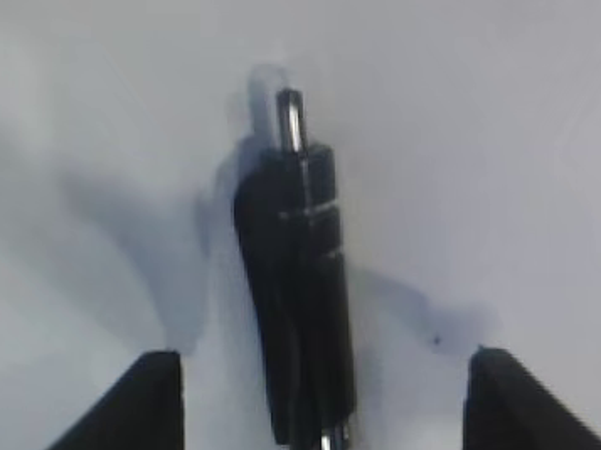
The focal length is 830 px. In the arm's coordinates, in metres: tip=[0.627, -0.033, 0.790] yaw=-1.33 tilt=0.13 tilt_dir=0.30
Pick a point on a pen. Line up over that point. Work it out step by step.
Pen: at (287, 219)
Where the gripper would land: (324, 384)
Error right in the image ≈ -0.006 m
Error up in the image ≈ 0.026 m
Image right, in the arm's axes = (cos(yaw), sin(yaw)) = (cos(-1.33), sin(-1.33)) = (0.238, -0.971)
Image up, in the arm's axes = (-sin(yaw), cos(yaw)) = (0.971, 0.238)
Move = error right × image right + error up × image up = -0.006 × (0.238, -0.971) + 0.026 × (0.971, 0.238) = (0.024, 0.012) m
Goal = tip + move = (0.627, -0.033) + (0.024, 0.012) = (0.651, -0.021) m
Distance to move = √(0.024² + 0.012²) = 0.027 m
Lined up before moving (within 0.02 m)? 0.027 ≥ 0.02, so no
